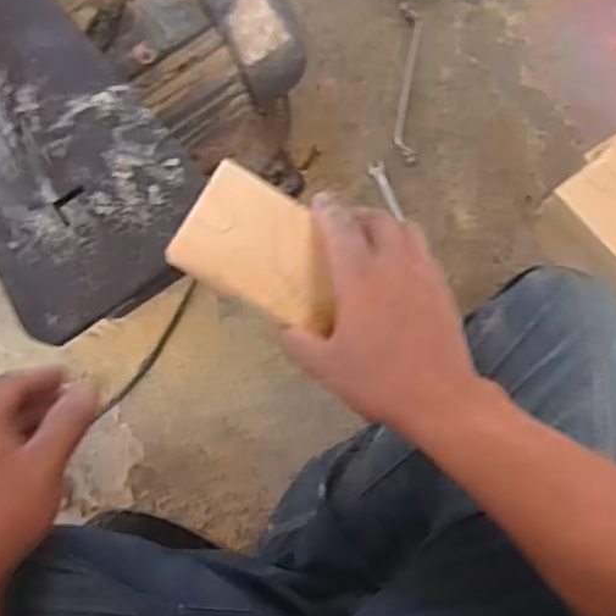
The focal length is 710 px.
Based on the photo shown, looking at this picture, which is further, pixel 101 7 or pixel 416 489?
pixel 101 7

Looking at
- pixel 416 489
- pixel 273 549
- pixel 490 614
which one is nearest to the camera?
pixel 490 614

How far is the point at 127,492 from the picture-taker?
704mm

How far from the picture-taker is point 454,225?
751mm

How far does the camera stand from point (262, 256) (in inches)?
19.04

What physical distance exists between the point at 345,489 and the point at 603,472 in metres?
0.268

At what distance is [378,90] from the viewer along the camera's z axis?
805 mm

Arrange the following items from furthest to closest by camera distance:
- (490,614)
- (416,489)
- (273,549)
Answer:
(273,549) → (416,489) → (490,614)

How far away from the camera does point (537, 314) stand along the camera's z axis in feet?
1.788

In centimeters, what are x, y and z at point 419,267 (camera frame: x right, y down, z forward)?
(7.0, -2.1, 44.9)

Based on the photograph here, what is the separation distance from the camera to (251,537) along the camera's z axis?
2.229 ft

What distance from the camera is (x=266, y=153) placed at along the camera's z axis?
75.4 centimetres

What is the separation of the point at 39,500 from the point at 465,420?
245 millimetres

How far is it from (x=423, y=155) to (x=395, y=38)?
0.453 feet

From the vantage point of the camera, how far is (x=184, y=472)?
0.702 m

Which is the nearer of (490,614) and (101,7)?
(490,614)

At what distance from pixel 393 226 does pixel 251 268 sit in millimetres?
96

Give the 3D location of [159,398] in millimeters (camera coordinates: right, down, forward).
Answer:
(-149, 97, 727)

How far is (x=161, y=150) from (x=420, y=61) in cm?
34.4

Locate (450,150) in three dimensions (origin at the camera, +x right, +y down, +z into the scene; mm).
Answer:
(152, -156, 776)

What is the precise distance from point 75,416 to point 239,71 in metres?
0.381

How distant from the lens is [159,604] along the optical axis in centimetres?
47.0
